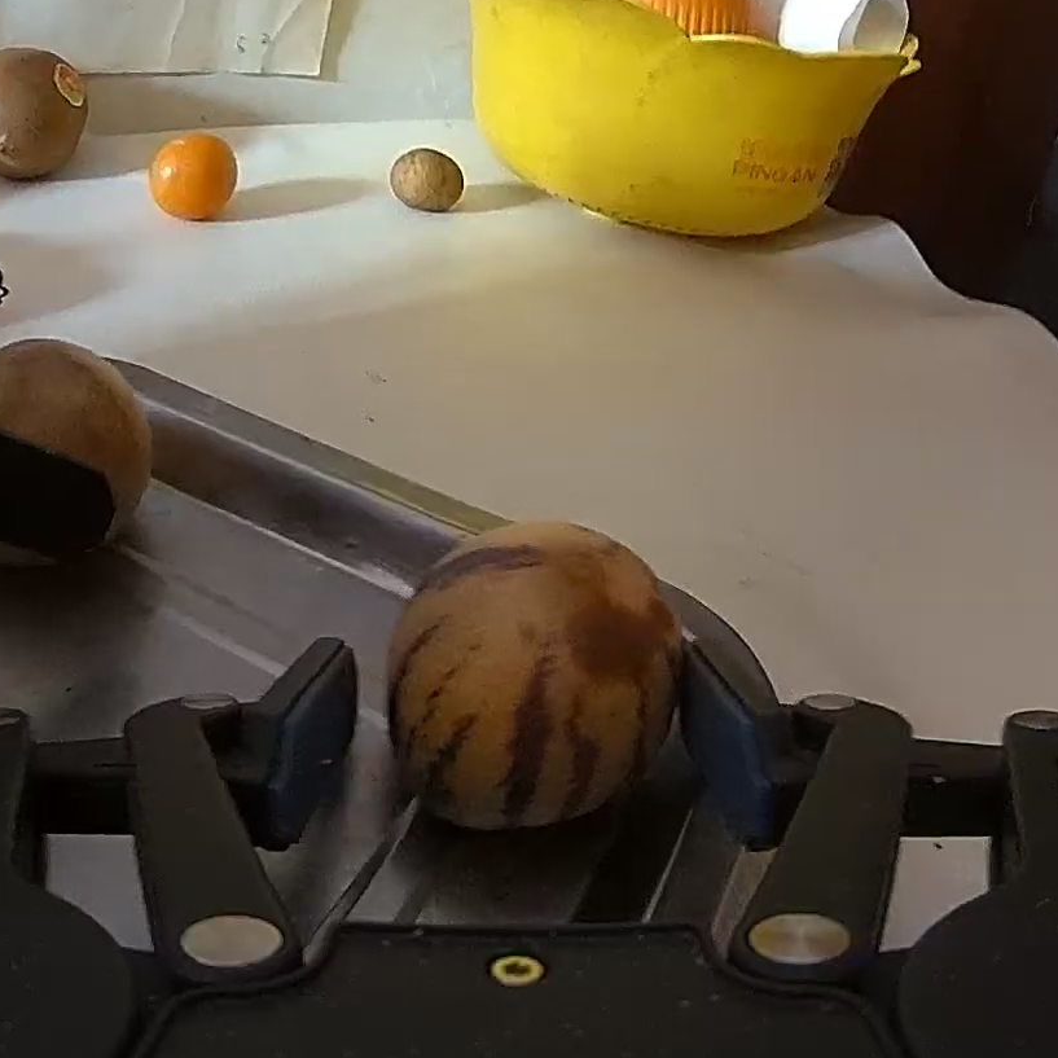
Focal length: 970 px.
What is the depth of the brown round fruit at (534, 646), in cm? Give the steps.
True size ≈ 4.6 cm
Endpoints: (534, 523), (534, 825)
Size in the image = 825 - 523 = 302 px
Depth = focal length × true size / size in the image = 970 × 4.6 / 302 = 14.8 cm
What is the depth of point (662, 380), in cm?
30.0
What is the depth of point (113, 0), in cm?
38.0
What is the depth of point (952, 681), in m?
0.204
